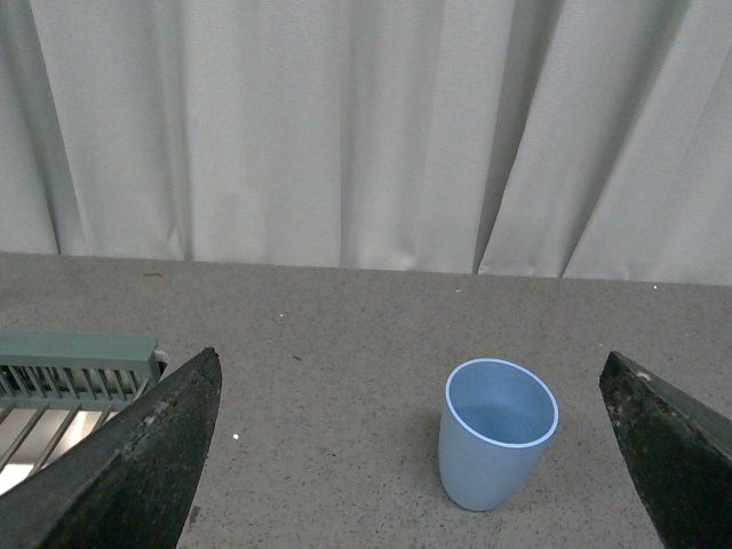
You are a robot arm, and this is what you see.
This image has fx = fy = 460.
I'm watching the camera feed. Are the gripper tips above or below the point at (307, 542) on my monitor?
Above
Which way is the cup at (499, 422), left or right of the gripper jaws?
Right
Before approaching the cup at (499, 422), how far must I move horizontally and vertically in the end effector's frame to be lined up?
9.9 centimetres to the right; 21.8 centimetres down
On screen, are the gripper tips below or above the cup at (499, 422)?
Above
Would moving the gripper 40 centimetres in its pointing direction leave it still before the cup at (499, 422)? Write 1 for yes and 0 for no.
0
